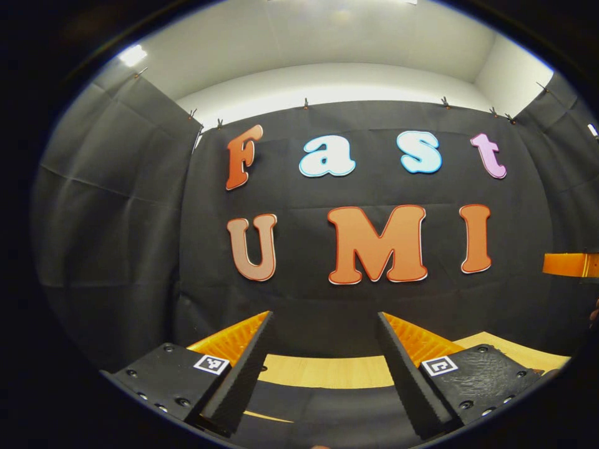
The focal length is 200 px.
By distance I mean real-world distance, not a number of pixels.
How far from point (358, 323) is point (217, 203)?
2.834 feet

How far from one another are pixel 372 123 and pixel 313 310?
0.92 m

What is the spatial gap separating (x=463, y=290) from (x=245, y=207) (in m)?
0.96

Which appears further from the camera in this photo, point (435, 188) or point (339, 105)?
point (339, 105)

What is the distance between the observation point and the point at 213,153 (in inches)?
39.44

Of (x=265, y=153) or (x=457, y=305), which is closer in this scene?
(x=457, y=305)

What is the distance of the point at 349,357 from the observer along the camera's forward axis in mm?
627

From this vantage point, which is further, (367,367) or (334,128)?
(334,128)

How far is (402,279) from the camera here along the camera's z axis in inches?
23.88

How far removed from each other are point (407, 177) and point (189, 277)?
3.611ft

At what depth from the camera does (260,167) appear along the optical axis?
2.888ft

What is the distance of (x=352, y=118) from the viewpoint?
2.612 ft

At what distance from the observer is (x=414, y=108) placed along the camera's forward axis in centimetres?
69.5

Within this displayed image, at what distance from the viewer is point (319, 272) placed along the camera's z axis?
687mm

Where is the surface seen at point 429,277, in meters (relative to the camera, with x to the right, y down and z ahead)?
(0.454, 0.213, 0.574)

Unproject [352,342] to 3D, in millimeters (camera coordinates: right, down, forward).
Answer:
(190, 522, 628)

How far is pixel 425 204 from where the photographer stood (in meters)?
0.62

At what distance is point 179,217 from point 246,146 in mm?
544

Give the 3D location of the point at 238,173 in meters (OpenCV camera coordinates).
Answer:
(-0.307, -0.284, 0.922)

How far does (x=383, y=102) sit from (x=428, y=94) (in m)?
0.34

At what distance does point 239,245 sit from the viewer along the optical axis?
0.82 m
